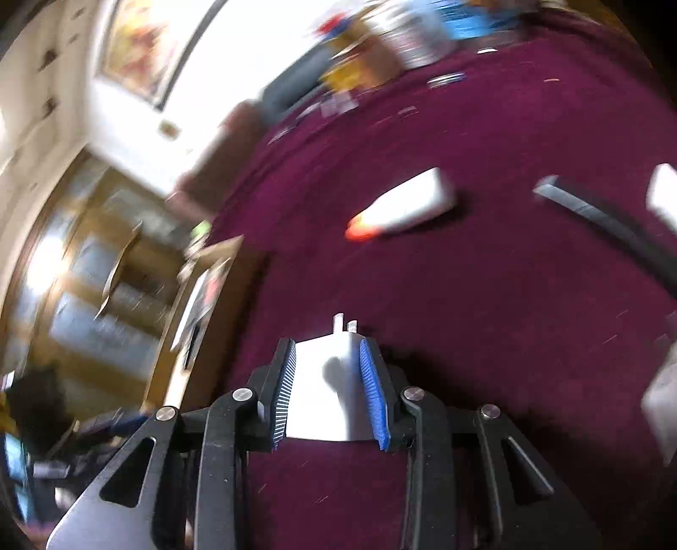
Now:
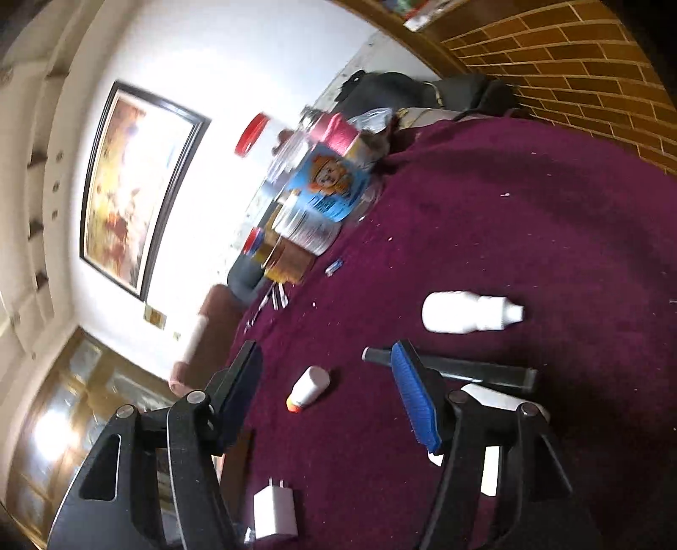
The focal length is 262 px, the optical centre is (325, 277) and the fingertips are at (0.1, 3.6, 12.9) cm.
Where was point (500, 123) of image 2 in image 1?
out of view
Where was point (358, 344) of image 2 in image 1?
[508, 174]
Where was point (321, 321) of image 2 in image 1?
[423, 130]
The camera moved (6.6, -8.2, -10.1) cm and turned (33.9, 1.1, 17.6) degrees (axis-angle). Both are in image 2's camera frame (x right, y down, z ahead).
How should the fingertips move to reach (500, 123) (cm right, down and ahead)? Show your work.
Same point in image 1: out of view, so can't triangulate
Estimated depth ≈ 17.6 cm
Right of the camera ≈ 17.0 cm
Down from the camera ≈ -14.9 cm
Offset = (right, down, depth) - fingertips = (17.0, -14.9, 17.6) - (0.1, 3.6, 12.9) = (16.9, -18.5, 4.7) cm
Is that point where the fingertips would close? no
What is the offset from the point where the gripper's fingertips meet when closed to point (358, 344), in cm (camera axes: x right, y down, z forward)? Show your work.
Same point in image 1: (508, 174)
Lens distortion: too large to triangulate
Estimated depth ≈ 25.4 cm
Right of the camera ≈ 3.4 cm
Down from the camera ≈ 6.7 cm
Offset = (right, down, depth) - fingertips = (3.4, 6.7, 25.4) - (0.1, 3.6, 12.9) = (3.3, 3.1, 12.5) cm
Is that point where the fingertips would close? no
